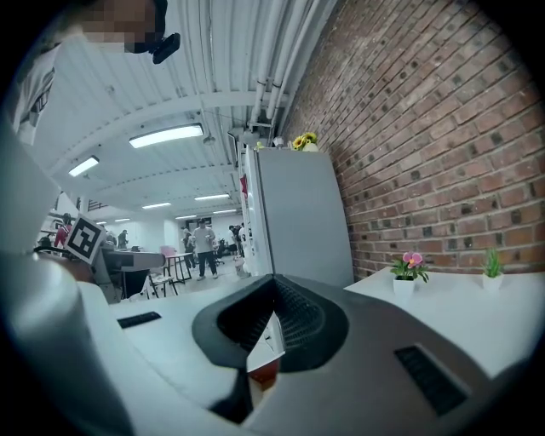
Depth order question: does the point at [354, 159] come after the point at [225, 144] going away from the camera? Format: JSON

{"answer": false}

Let me know the depth of the point at [278, 119]. Measure in m. Round it. Format: JSON

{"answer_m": 1.9}

Straight-line distance, the point at [384, 195] to the point at [225, 144] in m? Round it. Format: JSON

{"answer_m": 2.9}

4.6 metres — is the point at [176, 160] closer than that to the camera? Format: JSON

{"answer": true}

the depth at the point at [169, 150] in m? Round it. Format: JSON

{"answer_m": 2.2}

Estimate the true distance between the point at [354, 159] and the point at [203, 147]. Measure in m. Round it. Format: JSON

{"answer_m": 2.9}

Looking at this photo, what's the depth of the point at [203, 147] in m? Round it. Format: JSON

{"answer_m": 2.5}

What is the distance between the camera and the point at [384, 195] in m? Round it. Format: JSON

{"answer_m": 0.5}

